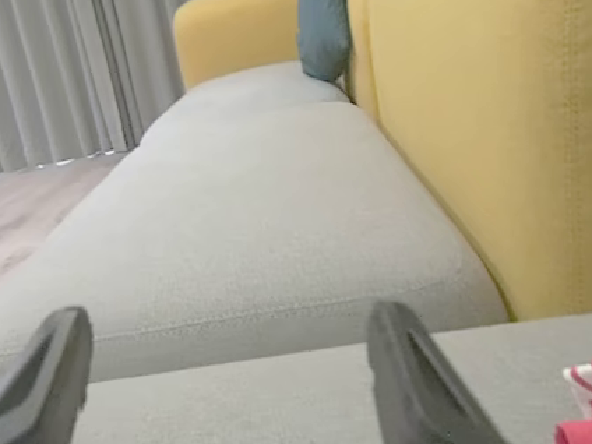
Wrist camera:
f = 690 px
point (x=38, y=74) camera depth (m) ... 3.69
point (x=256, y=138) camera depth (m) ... 1.24
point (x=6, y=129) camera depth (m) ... 3.77
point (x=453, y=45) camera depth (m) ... 0.77
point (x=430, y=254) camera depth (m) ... 0.67
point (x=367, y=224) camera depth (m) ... 0.73
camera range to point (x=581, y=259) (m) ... 0.56
